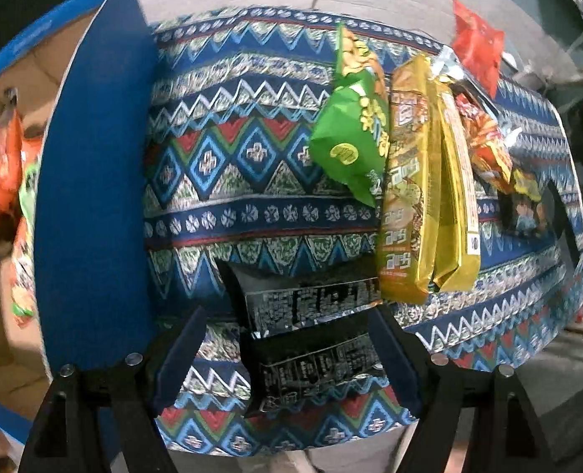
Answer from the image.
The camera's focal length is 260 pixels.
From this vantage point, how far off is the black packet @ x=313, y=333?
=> 4.9 in
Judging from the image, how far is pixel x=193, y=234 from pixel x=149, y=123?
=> 4.3 in
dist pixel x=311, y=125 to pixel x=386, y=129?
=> 2.3 in
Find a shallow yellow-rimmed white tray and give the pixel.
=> not in view
